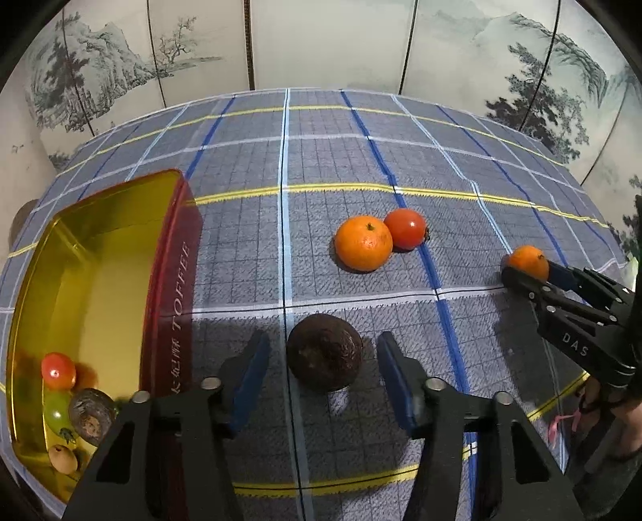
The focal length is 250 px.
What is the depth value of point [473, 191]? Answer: 9.0 in.
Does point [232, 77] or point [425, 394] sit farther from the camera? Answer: Point [232, 77].
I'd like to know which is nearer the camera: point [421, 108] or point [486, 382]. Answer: Point [486, 382].
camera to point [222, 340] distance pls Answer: 5.3 in.
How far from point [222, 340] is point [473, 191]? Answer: 11.1 in.
